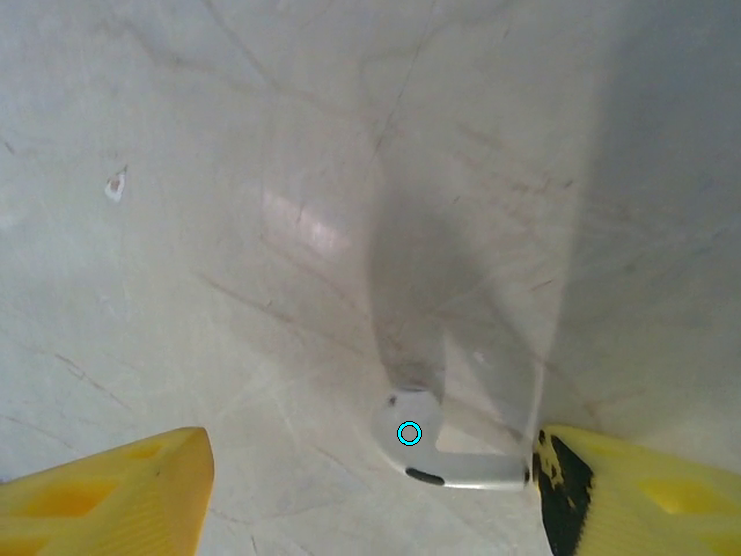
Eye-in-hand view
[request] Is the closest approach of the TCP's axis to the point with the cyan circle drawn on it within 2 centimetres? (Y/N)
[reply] Y
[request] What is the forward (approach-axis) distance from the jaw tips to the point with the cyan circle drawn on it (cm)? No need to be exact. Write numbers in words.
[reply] One centimetre
